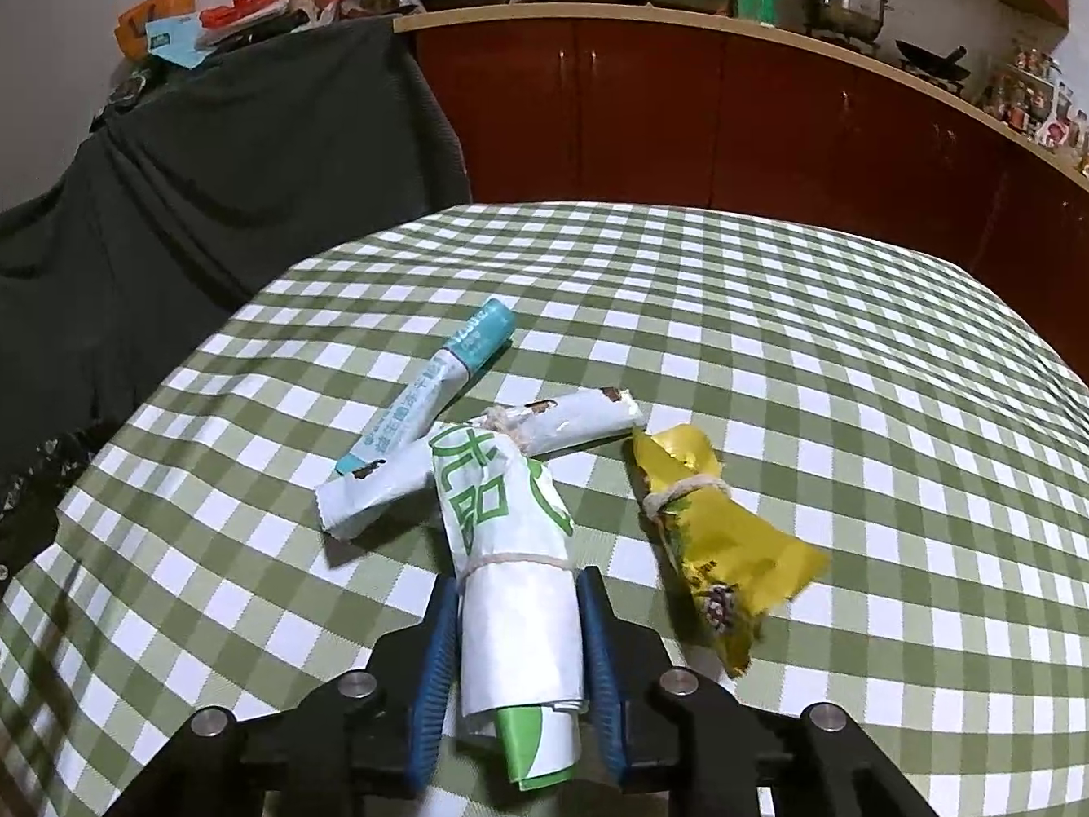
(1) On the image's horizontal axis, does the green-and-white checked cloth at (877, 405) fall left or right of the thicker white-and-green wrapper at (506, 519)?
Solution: right
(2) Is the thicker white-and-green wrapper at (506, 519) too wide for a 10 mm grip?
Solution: yes
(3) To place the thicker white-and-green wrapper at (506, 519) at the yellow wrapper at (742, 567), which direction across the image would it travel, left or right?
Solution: right
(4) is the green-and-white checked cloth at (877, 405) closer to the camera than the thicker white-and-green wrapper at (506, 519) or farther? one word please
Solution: farther
